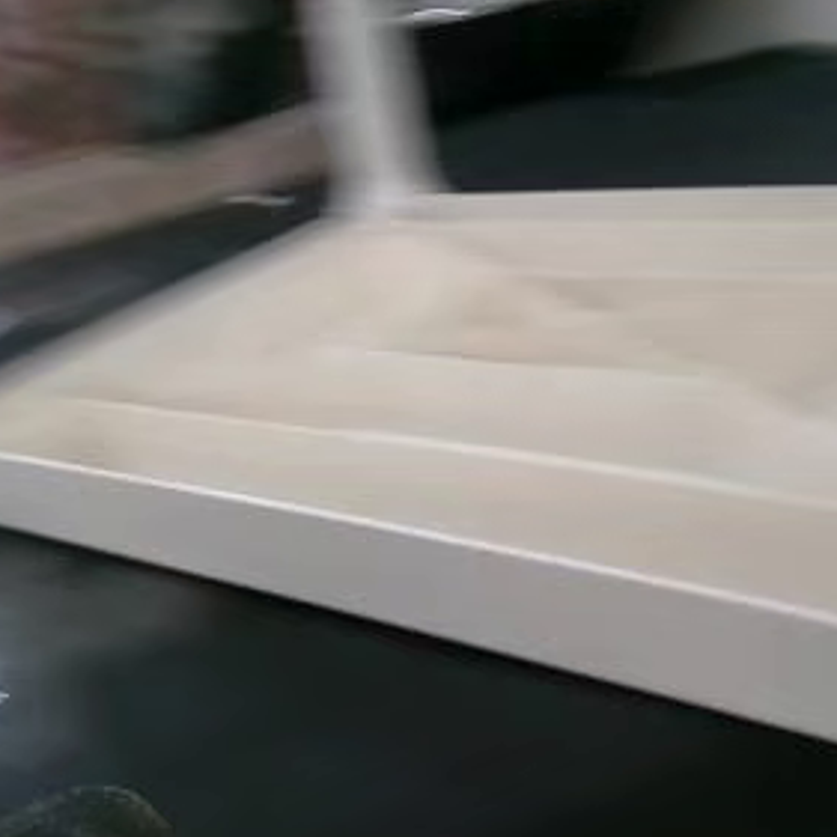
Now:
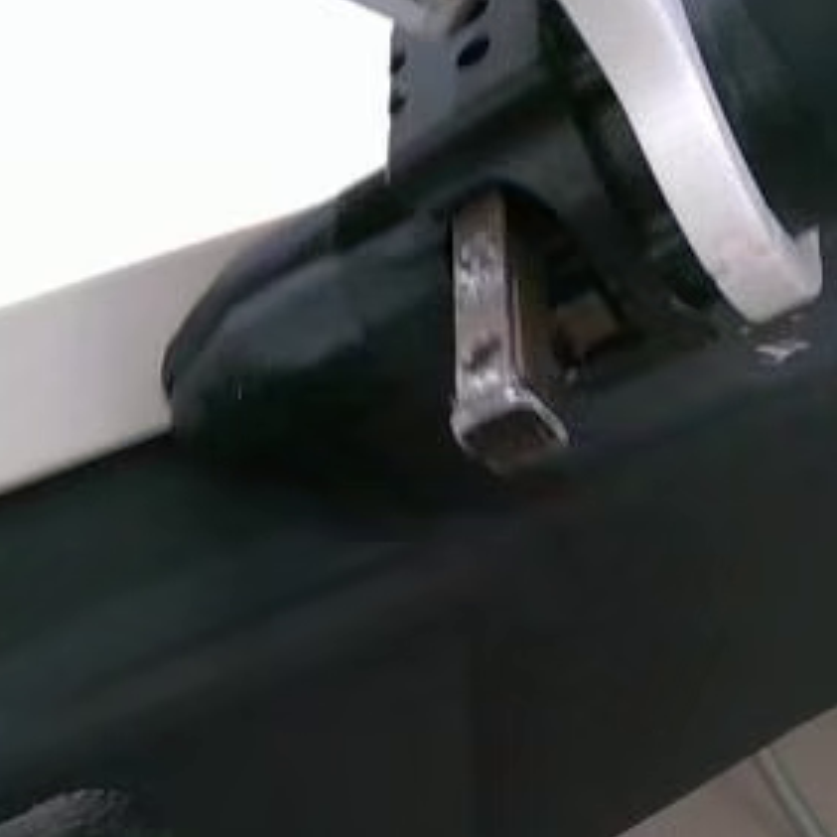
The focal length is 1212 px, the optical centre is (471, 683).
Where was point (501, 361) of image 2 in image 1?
moved
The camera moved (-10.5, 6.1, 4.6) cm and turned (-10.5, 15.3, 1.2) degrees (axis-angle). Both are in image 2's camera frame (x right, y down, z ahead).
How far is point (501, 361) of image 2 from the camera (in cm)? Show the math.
Match in image 1: it moved, so can't triangulate
Estimated depth ≈ 15.5 cm
